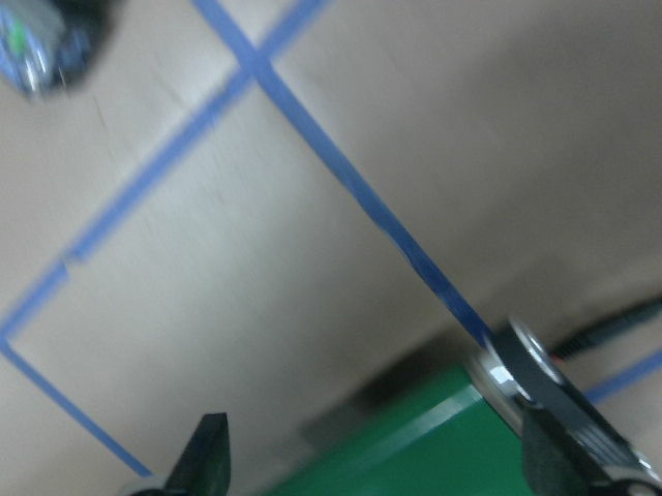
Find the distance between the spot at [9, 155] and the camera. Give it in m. 0.264
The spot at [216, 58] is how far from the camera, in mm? 228
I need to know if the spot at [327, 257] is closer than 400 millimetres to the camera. yes
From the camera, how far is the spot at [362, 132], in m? 0.229
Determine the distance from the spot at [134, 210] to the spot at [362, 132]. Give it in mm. 132
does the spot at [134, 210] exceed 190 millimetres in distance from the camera yes
